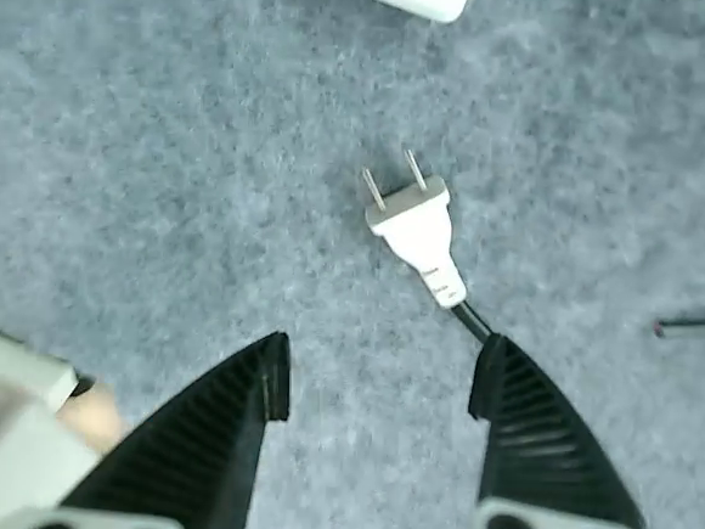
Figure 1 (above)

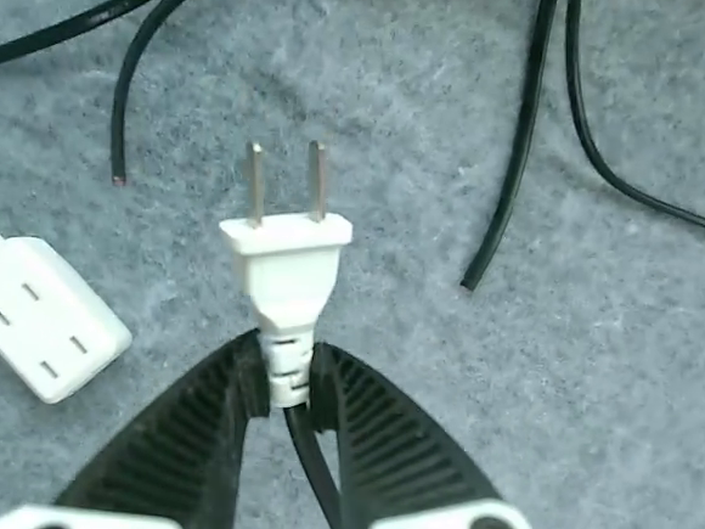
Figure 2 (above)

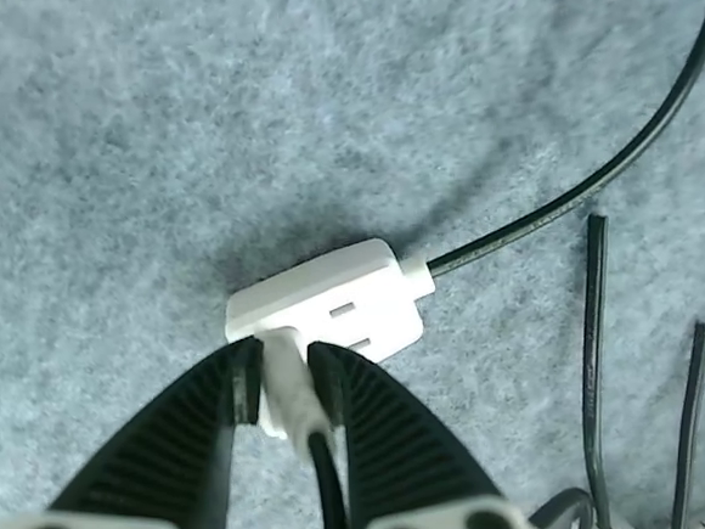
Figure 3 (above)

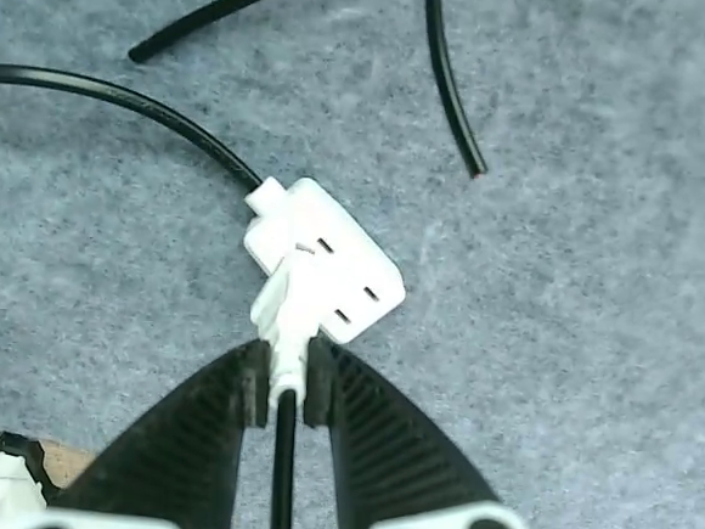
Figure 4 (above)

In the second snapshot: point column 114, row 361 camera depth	205 millimetres
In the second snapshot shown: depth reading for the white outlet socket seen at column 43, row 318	173 millimetres
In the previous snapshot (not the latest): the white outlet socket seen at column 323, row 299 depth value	149 millimetres
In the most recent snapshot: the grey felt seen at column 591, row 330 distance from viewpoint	213 millimetres
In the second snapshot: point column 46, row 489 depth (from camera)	206 millimetres
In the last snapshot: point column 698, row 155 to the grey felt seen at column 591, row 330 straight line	71 millimetres
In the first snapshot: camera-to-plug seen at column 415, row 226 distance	178 millimetres
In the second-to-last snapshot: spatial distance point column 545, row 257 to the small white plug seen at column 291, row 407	95 millimetres
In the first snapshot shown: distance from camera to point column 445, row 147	172 millimetres
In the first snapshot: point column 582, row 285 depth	198 millimetres
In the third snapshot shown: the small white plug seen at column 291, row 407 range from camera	114 millimetres
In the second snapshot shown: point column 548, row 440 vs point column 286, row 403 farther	Point column 548, row 440
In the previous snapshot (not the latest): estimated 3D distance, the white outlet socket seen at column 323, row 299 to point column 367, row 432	55 millimetres
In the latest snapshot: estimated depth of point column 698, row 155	182 millimetres
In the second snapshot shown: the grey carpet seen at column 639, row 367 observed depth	211 millimetres
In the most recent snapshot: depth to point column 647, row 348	215 millimetres
